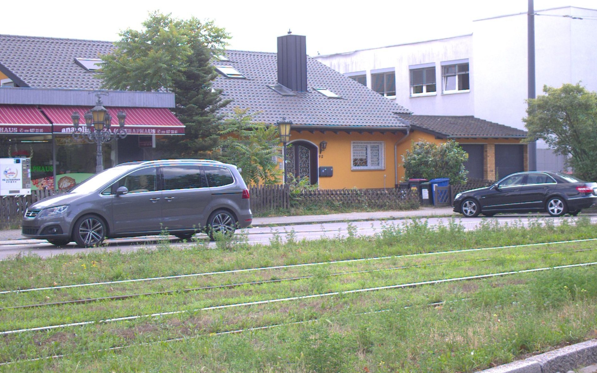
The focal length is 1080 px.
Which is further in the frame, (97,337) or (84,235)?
(84,235)

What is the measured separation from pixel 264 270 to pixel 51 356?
286 inches

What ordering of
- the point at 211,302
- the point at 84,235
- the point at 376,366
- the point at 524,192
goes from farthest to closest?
1. the point at 524,192
2. the point at 84,235
3. the point at 211,302
4. the point at 376,366

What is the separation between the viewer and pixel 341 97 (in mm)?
50127

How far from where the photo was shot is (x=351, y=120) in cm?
4681

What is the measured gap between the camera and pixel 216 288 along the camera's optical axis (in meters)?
13.5

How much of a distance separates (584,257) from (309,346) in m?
9.93

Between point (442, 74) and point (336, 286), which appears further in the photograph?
point (442, 74)

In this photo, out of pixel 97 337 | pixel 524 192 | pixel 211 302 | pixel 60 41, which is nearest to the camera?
pixel 97 337

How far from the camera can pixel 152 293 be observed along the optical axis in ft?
43.0

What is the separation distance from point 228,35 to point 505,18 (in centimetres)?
2224

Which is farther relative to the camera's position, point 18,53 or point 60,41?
point 60,41

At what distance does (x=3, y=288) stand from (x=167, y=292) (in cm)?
209

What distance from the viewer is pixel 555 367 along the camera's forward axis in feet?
24.0

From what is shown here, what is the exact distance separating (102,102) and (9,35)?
43.0ft

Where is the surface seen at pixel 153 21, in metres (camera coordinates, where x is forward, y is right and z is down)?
(39.61, -5.32, -6.00)

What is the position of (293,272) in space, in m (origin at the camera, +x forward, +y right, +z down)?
(15.40, -0.07, 1.22)

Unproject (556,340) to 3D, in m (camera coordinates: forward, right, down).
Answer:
(7.95, 1.89, 1.12)

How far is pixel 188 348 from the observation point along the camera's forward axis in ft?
27.9

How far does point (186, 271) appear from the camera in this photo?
593 inches

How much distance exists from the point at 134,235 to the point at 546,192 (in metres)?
16.5

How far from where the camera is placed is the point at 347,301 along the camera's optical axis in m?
11.8

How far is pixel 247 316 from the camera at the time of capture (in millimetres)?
10761
